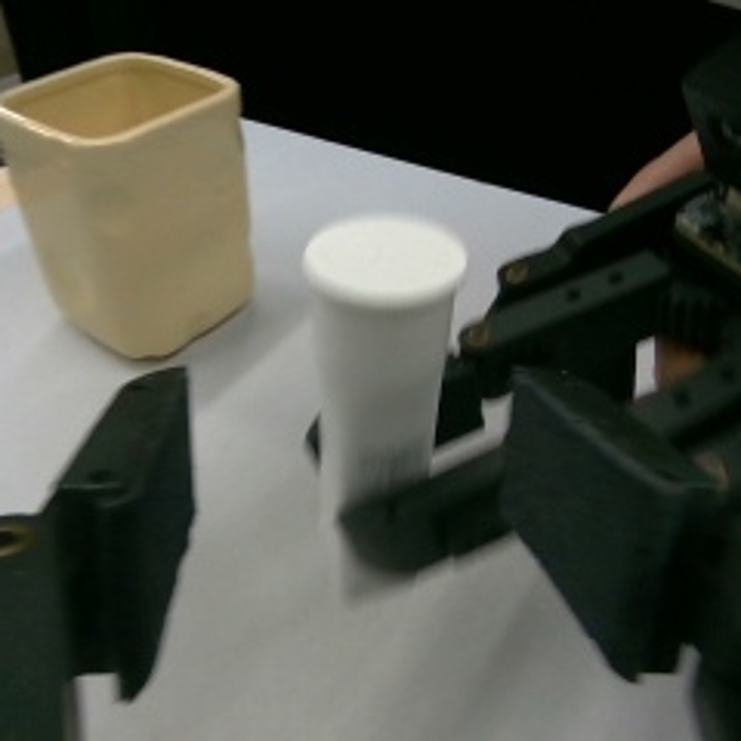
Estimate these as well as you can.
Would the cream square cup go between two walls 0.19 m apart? yep
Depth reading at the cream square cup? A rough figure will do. 0.25 m
